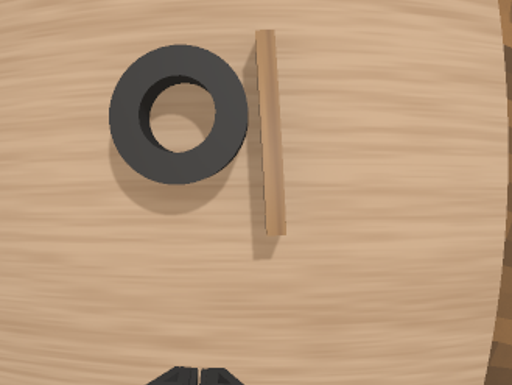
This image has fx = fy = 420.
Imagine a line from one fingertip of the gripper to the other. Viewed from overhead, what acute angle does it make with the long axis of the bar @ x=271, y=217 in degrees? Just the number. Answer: 86
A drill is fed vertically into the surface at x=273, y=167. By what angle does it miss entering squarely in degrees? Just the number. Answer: 0
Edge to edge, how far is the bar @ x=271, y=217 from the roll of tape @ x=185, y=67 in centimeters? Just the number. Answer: 0.5
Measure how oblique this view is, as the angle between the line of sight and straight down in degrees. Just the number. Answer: 4
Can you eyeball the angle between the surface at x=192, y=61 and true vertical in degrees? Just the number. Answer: 90
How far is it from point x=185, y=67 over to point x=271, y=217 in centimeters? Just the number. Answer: 7.1
